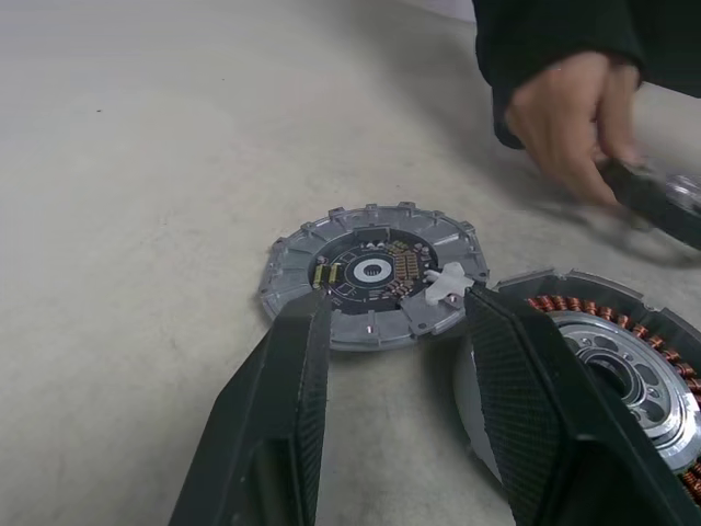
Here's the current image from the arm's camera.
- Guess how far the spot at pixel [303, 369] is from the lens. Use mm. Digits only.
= 69
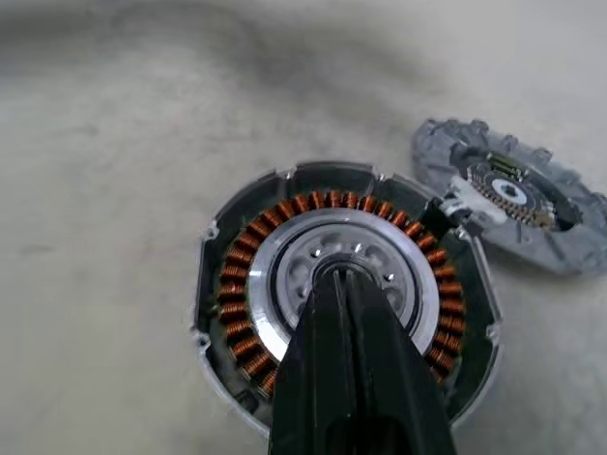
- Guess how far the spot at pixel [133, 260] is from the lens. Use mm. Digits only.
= 135
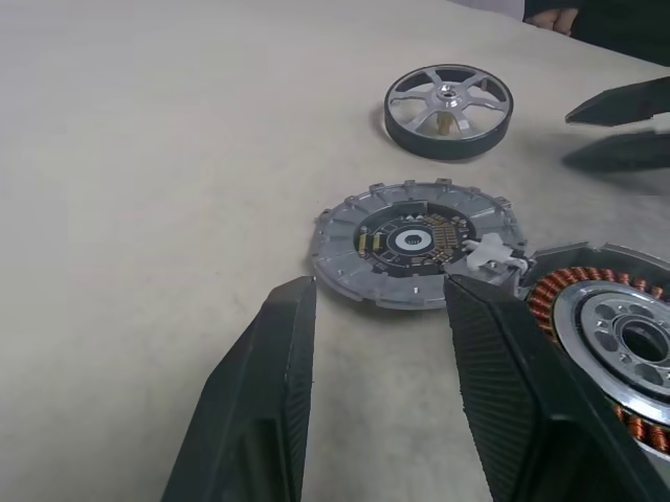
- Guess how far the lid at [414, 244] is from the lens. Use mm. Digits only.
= 161
